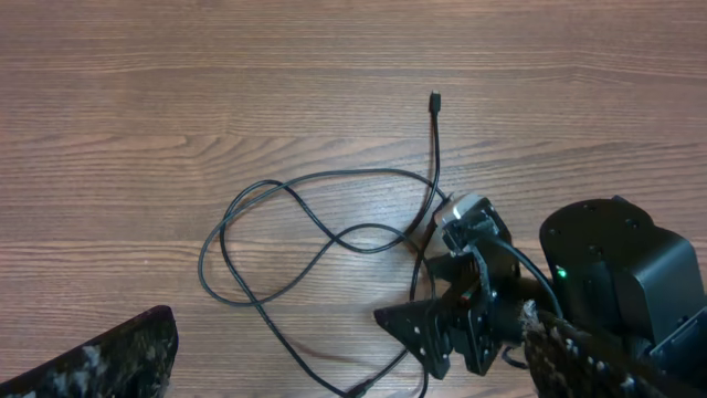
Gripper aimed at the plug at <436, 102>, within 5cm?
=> no
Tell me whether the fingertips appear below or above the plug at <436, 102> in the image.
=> below
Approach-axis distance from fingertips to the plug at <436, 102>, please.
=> roughly 0.380m
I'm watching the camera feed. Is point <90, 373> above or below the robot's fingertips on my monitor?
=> below
